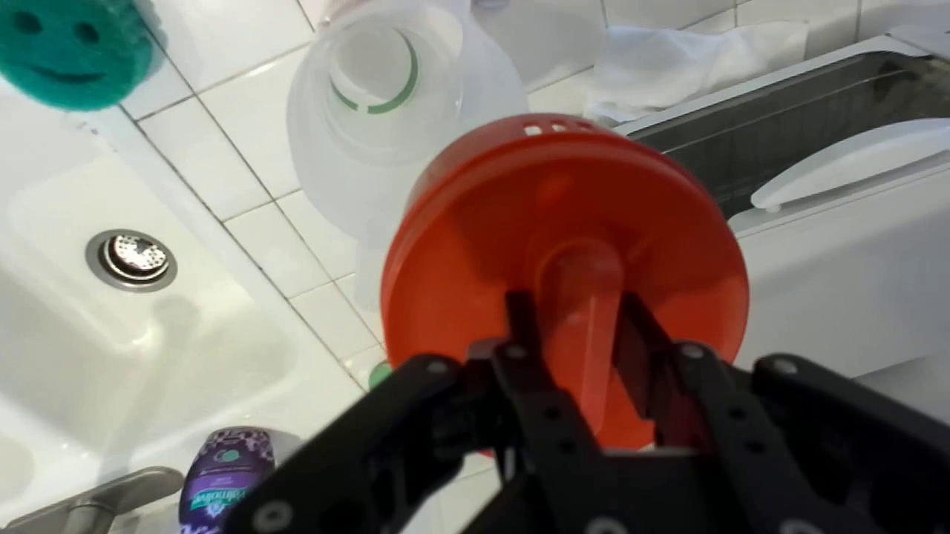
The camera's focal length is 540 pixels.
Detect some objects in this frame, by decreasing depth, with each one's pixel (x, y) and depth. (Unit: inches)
- white sink: [99, 382], 31.0 in
- metal sink strainer: [127, 259], 30.3 in
- purple soap bottle: [231, 460], 26.3 in
- white paper towel: [637, 73], 19.0 in
- clear plastic container: [385, 86], 16.8 in
- green smiley sponge: [75, 55], 14.9 in

